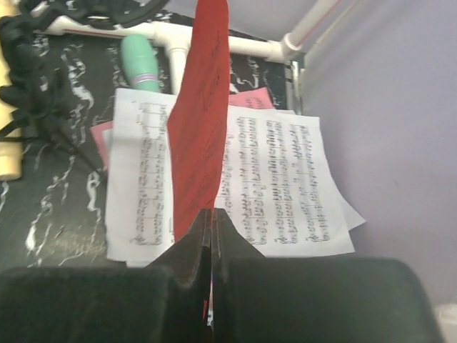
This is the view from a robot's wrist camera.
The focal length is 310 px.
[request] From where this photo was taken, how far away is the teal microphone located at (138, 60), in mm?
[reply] Close to 403 mm.
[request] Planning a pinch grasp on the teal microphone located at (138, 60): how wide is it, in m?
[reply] That'd be about 0.047 m.
